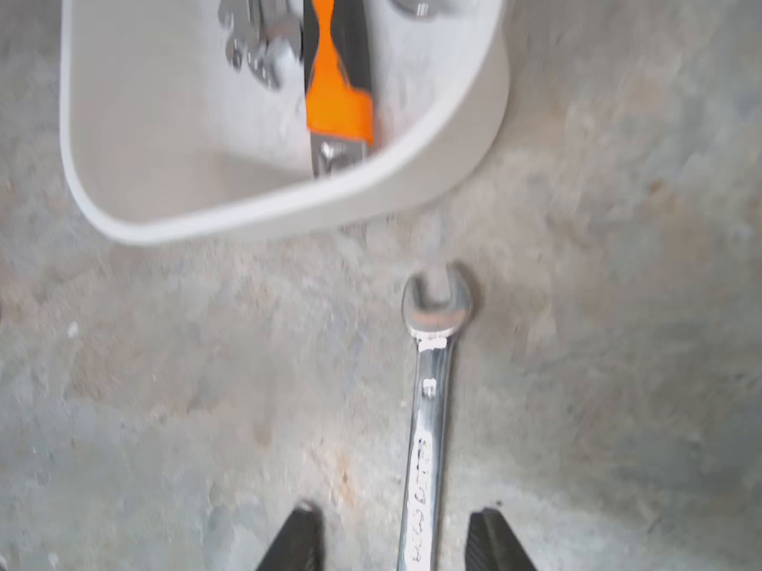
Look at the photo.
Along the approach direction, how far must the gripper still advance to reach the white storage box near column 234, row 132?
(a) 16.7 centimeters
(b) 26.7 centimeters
a

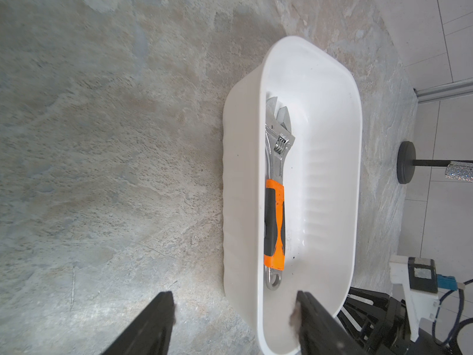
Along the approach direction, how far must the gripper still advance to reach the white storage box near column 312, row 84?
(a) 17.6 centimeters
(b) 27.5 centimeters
a

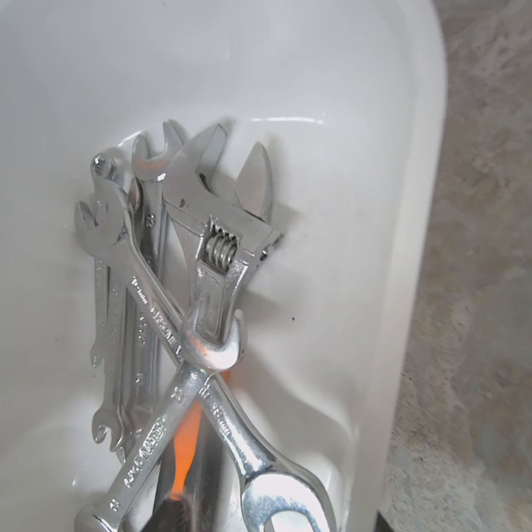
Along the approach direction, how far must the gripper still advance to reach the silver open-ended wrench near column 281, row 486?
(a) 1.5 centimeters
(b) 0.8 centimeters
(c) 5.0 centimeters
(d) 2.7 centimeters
d

